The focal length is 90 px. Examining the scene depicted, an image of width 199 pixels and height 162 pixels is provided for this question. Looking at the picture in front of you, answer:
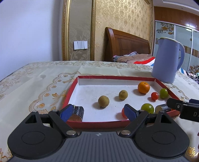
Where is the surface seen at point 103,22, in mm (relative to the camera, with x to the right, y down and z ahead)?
(60, -820, 1072)

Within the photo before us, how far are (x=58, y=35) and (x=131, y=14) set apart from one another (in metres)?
1.52

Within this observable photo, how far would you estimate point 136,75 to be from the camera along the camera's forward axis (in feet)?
1.45

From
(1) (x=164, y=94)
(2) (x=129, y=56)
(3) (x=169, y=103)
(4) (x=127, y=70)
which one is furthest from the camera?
(2) (x=129, y=56)

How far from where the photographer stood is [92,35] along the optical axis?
984mm

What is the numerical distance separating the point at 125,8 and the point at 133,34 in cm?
60.3

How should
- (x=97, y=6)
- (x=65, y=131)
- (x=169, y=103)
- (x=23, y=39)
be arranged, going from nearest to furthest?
1. (x=65, y=131)
2. (x=169, y=103)
3. (x=23, y=39)
4. (x=97, y=6)

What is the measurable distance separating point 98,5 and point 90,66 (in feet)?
3.25

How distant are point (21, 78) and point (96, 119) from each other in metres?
0.43

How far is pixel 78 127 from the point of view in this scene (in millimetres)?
157

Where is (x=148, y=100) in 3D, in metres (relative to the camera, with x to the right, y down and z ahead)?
(0.155, 0.054, 0.257)

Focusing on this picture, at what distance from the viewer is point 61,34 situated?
74.4 centimetres

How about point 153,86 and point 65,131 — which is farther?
point 153,86

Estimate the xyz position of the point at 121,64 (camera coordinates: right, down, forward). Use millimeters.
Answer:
(162, -131, 626)

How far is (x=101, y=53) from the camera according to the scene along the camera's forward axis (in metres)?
1.24

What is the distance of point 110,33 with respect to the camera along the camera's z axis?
1.13m

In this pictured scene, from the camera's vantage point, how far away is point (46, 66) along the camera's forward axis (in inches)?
20.94

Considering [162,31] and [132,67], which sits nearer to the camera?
[132,67]

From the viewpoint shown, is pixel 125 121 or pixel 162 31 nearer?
pixel 125 121

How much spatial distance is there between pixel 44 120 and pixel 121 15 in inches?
67.99

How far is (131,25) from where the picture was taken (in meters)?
1.53

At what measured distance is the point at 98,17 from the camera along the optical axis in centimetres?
99.8

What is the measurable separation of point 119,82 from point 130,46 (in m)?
1.44
